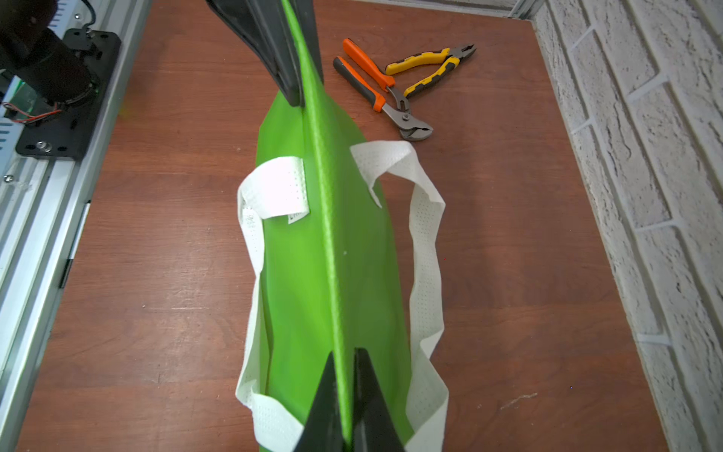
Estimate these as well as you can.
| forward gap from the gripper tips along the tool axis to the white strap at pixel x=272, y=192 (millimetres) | 50 |
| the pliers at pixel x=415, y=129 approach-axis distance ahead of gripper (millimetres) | 334 |
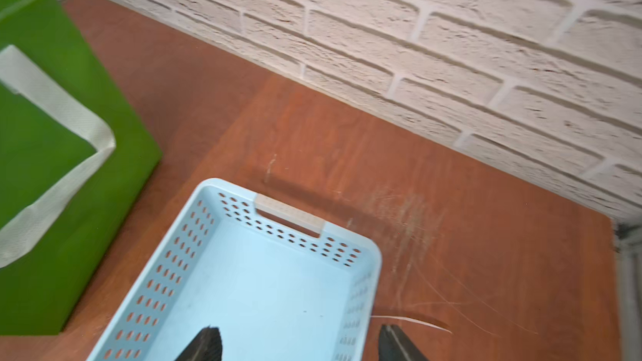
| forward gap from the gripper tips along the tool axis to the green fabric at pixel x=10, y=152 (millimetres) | 125 |
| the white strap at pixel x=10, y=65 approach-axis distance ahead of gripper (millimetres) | 145 |
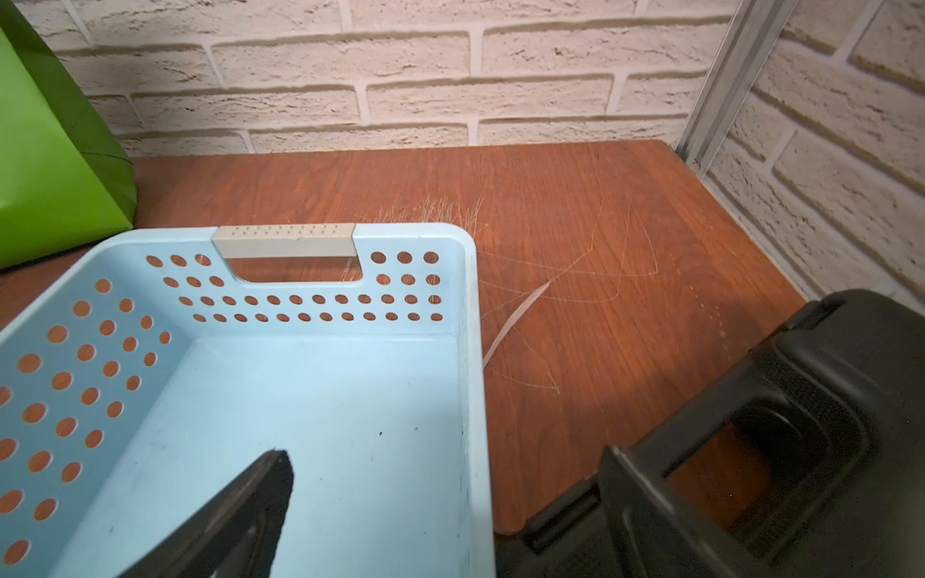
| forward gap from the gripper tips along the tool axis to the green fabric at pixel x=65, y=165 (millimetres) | 218 |
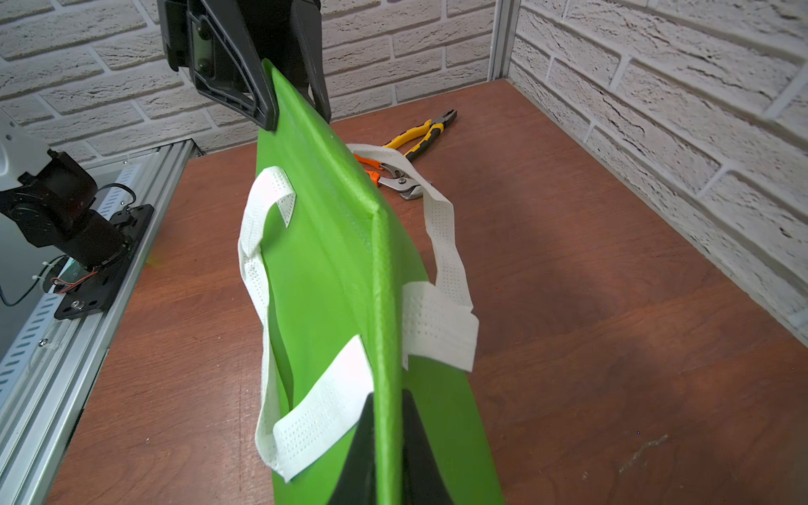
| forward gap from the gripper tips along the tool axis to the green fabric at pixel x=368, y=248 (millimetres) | 19 |
